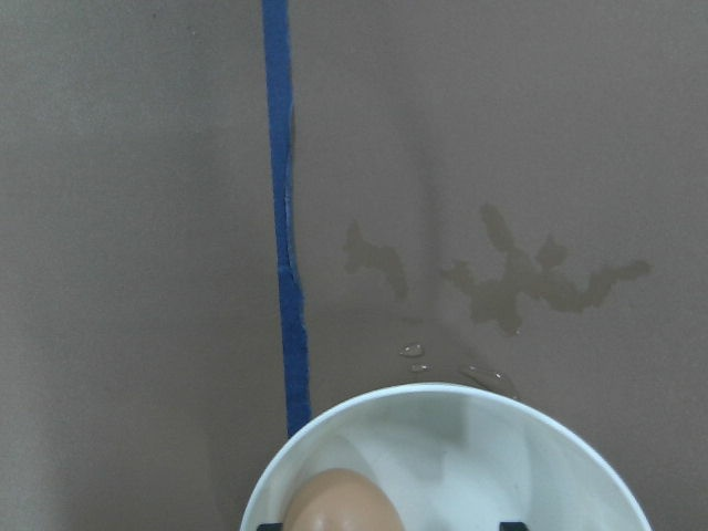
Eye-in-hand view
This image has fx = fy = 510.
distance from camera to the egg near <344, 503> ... 6.5 inches
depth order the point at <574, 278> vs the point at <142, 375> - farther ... the point at <142, 375>
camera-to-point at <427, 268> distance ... 7.4 inches
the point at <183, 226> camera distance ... 8.0 inches
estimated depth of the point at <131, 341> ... 8.2 inches
